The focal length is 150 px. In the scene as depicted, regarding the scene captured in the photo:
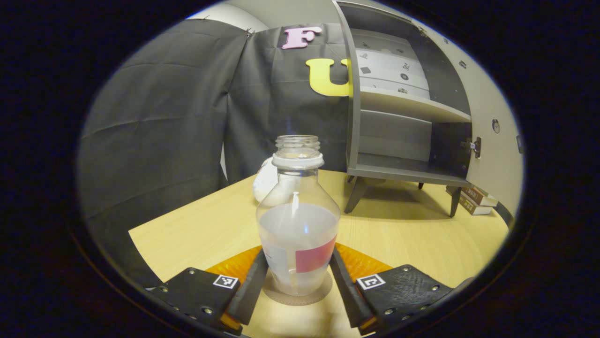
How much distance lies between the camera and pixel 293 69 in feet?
2.17

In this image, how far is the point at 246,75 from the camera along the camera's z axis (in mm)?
710

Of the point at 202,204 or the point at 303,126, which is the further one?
the point at 303,126

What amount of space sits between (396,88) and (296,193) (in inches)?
24.85

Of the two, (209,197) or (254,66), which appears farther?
(254,66)

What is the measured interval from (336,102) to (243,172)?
0.72m

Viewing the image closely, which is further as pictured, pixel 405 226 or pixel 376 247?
pixel 405 226

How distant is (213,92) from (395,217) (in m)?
1.04

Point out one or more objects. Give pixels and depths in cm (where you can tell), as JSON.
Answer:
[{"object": "clear bottle", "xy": [297, 230]}, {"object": "round coaster", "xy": [297, 300]}, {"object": "wooden table", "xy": [197, 230], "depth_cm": 25.3}, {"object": "open cabinet", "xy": [403, 118], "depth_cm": 41.0}]

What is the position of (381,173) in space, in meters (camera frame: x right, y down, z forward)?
(0.170, 0.007, 0.275)

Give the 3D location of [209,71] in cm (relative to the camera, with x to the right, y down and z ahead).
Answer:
(-52.7, -66.5, 57.2)

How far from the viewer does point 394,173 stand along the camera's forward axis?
27.0 cm

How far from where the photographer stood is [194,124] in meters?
0.61

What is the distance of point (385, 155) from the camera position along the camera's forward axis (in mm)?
478

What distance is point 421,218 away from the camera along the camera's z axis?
283 mm

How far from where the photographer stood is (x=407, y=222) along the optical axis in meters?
0.28

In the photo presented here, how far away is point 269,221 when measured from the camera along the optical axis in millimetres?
94

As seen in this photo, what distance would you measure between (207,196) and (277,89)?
695 mm
